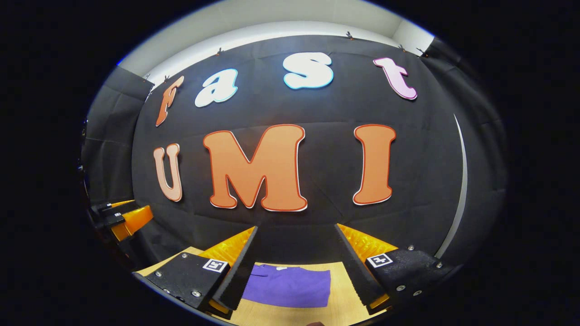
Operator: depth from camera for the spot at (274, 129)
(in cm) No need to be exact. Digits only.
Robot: 20
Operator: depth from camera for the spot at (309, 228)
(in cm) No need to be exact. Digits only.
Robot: 23
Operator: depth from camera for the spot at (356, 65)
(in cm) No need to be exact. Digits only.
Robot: 17
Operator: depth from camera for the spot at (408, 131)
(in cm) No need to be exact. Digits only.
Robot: 19
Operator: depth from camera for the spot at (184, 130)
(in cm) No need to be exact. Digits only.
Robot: 20
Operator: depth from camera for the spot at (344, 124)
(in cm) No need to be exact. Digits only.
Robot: 19
